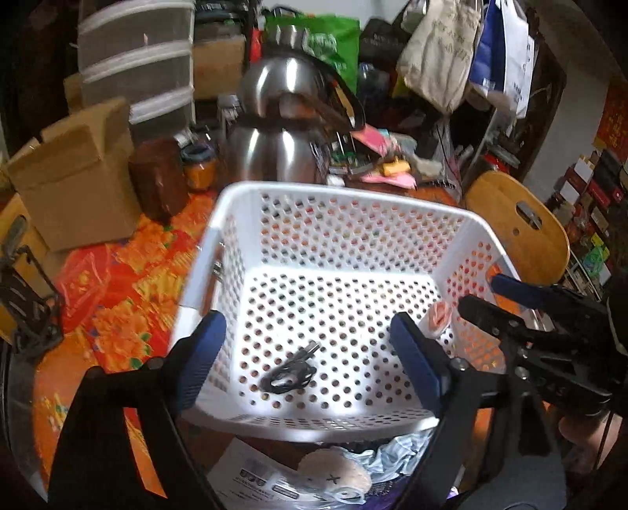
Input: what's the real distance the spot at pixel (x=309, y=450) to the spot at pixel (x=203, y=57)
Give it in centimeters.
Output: 94.5 cm
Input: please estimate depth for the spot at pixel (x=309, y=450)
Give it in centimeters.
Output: 17.0 cm
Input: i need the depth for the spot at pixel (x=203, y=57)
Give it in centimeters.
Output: 53.9 cm
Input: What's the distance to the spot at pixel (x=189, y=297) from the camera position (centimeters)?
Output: 13.5 cm
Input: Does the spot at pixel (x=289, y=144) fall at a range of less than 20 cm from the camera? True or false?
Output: false
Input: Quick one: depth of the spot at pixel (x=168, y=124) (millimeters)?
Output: 344 mm
